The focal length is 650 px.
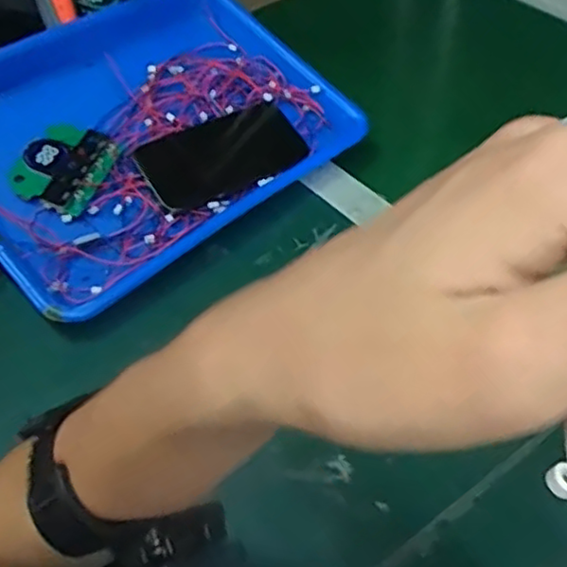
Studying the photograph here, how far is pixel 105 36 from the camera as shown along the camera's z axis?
0.61 metres

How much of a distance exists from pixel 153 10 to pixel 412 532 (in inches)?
20.38

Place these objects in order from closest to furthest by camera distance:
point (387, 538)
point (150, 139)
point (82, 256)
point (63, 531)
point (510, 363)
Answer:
point (510, 363) → point (63, 531) → point (387, 538) → point (82, 256) → point (150, 139)

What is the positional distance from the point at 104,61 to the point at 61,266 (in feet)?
0.73

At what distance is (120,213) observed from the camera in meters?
0.54

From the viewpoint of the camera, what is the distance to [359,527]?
38.1 cm

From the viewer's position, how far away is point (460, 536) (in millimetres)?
376

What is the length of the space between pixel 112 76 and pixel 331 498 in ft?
1.46

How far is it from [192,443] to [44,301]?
31.7cm

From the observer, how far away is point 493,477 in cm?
39.4

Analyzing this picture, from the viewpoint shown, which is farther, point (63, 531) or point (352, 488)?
point (352, 488)

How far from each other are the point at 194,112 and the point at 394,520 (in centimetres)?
39.0

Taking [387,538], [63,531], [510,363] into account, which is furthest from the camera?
[387,538]

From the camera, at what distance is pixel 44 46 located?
0.58 meters

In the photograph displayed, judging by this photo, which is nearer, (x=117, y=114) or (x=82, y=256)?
(x=82, y=256)

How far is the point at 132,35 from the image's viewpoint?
2.069 ft

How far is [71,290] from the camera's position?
1.606 ft

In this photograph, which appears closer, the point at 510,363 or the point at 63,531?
the point at 510,363

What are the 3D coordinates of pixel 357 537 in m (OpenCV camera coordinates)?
(0.044, 0.150, 0.377)

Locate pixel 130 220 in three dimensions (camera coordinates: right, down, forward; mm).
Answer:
(-125, -51, 539)

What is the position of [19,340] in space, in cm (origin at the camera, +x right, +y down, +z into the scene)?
(-19.3, 4.2, 48.0)

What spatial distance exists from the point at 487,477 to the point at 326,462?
0.332 ft

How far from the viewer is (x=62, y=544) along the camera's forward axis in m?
0.25
